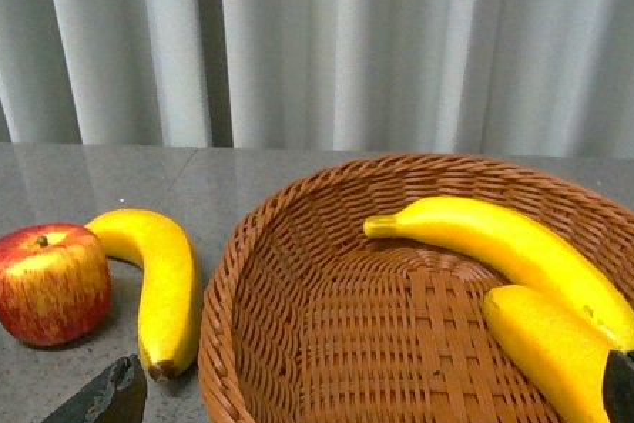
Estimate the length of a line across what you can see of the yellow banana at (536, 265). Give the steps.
True size ≈ 15.8 cm
Endpoints: (406, 207), (631, 308)
Size in pixels = √((631 − 406)² + (308 − 207)²) = 247 px
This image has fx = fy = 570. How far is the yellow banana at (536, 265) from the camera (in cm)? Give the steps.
Depth = focal length × true size / size in pixels = 570 × 15.8 / 247 = 36.5 cm
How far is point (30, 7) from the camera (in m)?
0.597
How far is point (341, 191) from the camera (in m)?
0.406
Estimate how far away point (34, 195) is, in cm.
52.6
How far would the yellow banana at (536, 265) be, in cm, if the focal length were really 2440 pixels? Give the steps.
Depth = focal length × true size / size in pixels = 2440 × 15.8 / 247 = 156.1 cm
